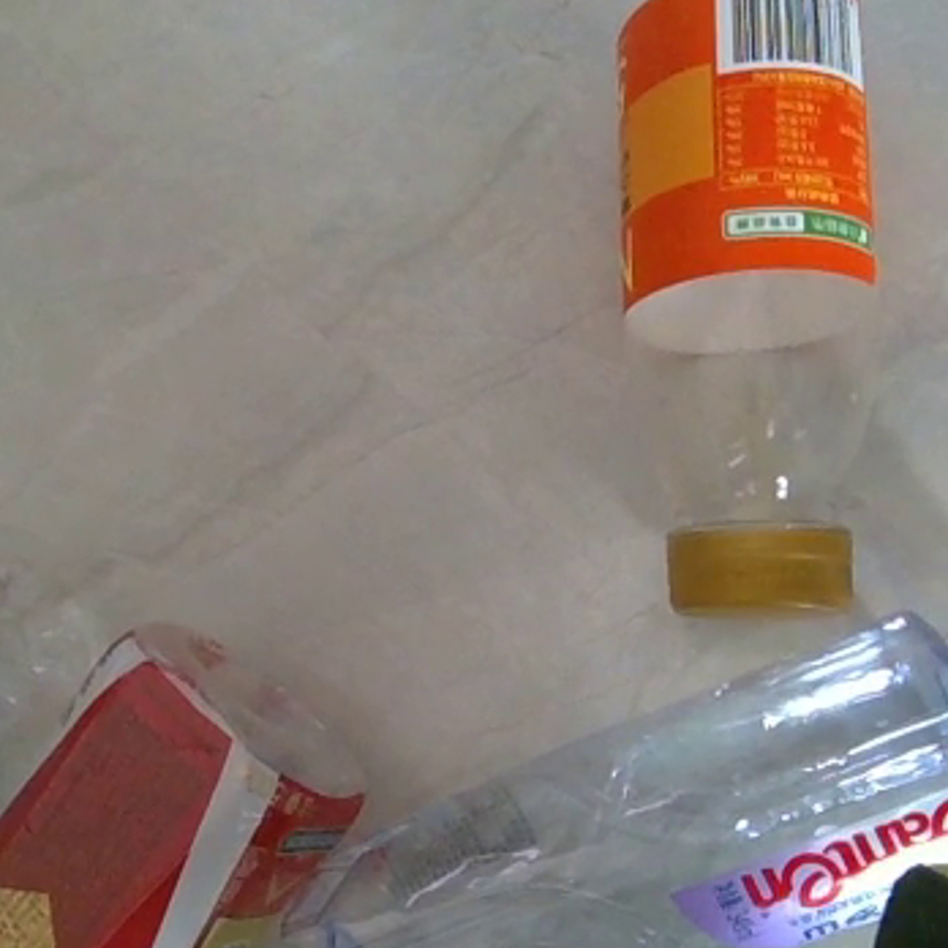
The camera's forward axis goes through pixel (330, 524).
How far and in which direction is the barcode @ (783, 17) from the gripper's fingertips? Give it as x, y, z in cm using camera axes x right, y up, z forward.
[10.1, 15.0, 14.8]
